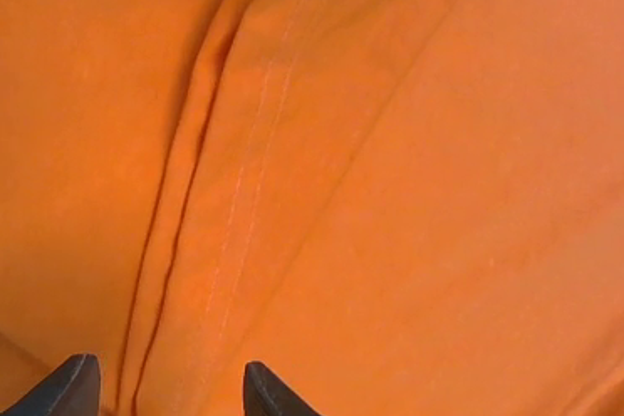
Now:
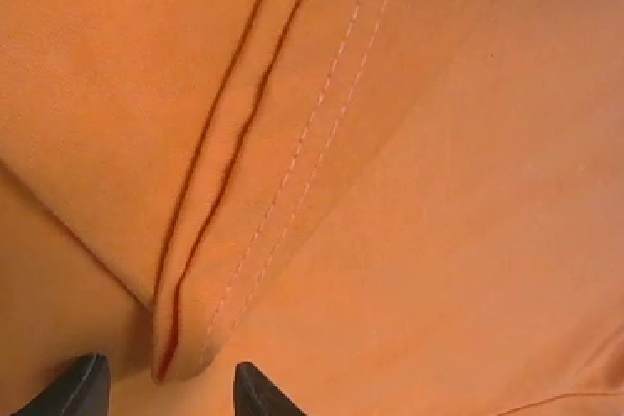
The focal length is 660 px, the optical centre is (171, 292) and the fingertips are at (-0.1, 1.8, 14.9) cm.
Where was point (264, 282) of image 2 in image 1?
[204, 384]
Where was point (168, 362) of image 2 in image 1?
out of view
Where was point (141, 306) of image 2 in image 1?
[108, 413]
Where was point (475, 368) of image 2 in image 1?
out of view
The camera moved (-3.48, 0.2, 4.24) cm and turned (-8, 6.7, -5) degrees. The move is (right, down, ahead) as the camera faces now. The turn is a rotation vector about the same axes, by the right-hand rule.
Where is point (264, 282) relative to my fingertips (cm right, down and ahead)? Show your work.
In image 1: (204, 384)
Lens distortion: small
Without the rotation = (204, 384) rotated by (8, -6.7, 5) degrees = (123, 290)
Shift in x = 123 - 264 = -141 px
Pixels from centre = 123 - 171 = -48 px
Depth = (focal length * move right - pixels from centre * move ahead) / shift = (660 * (-3.48) - (-48) * 4.24) / (-141) = (-2296.8 - (-203.52)) / (-141) = -2093.28 / (-141) = 14.8 cm
Right of the camera = (x - centre x) * depth / focal length = (264 - 171) * 14.8 / 660 = 2.1 cm
Down from the camera = (y - centre y) * depth / focal length = (282 - 292) * 14.8 / 660 = -0.2 cm
Offset = (right, down, depth) - fingertips = (2.1, -0.2, 14.8) - (-0.1, 1.8, 14.9) = (2.2, -2.0, -0.1) cm
If I closed now, would that point be between the fingertips? no
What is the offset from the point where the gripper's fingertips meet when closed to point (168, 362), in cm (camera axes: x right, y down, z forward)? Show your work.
In image 1: out of view, so can't triangulate
Estimated depth ~ 14.7 cm
Right of the camera = (x - centre x) * depth / focal length = (168 - 171) * 14.7 / 660 = -0.1 cm
Down from the camera = (y - centre y) * depth / focal length = (362 - 292) * 14.7 / 660 = 1.6 cm
Offset = (right, down, depth) - fingertips = (-0.1, 1.6, 14.7) - (-0.1, 1.8, 14.9) = (0.0, -0.2, -0.2) cm
If I closed now, would that point be between the fingertips? yes
